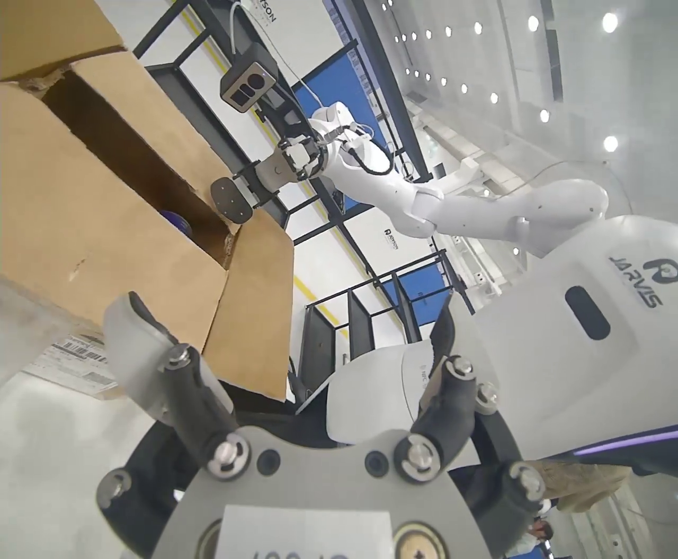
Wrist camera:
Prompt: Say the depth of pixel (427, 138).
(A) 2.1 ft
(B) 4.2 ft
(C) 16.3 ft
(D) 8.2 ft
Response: C

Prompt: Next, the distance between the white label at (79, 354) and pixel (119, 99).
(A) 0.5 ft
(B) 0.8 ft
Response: B

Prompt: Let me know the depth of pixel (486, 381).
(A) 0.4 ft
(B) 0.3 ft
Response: B

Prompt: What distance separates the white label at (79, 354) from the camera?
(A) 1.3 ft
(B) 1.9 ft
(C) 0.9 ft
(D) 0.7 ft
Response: D

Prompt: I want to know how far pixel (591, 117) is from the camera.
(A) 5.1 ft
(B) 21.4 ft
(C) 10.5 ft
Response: C

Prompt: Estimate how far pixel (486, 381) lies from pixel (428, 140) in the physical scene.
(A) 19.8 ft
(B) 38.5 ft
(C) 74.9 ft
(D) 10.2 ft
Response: A

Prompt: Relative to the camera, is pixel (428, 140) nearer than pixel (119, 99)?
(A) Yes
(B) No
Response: B

